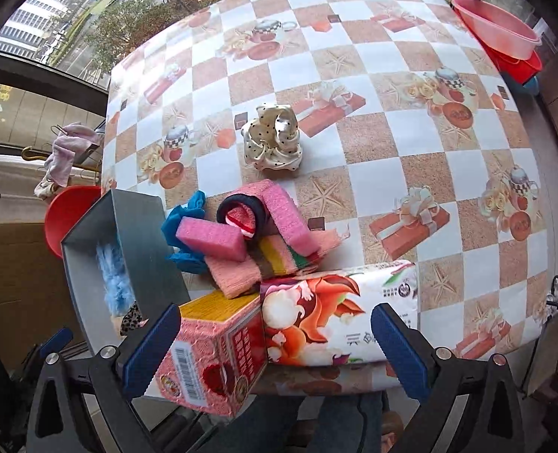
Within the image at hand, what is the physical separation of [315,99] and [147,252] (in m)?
0.292

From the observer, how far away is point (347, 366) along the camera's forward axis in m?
0.242

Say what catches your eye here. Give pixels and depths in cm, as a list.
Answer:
- printed tissue pack (339,314): 19.1 cm

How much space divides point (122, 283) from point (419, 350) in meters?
0.407

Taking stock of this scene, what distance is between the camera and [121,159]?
352 mm

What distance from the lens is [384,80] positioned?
0.239 m

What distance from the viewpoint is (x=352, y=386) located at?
238 millimetres

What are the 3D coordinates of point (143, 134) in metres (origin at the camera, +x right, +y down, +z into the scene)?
(-0.242, -0.170, 0.339)

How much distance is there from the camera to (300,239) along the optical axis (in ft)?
0.672

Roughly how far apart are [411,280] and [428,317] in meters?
0.100

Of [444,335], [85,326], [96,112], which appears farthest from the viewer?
[96,112]

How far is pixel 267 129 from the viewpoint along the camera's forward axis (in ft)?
0.793

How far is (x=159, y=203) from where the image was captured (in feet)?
1.041

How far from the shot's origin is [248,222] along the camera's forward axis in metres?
0.237

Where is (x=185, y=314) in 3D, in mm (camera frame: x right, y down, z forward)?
(-80, 74, 174)

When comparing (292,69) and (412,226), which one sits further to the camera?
(292,69)

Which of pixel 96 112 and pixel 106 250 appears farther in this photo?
pixel 96 112

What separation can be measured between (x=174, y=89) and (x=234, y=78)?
0.119 m
